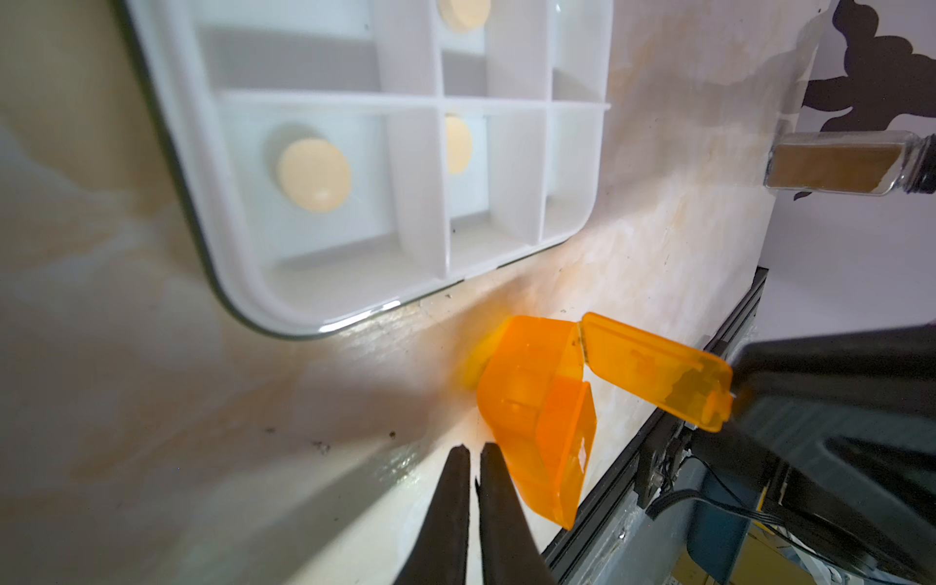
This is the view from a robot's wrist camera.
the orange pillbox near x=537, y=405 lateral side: right
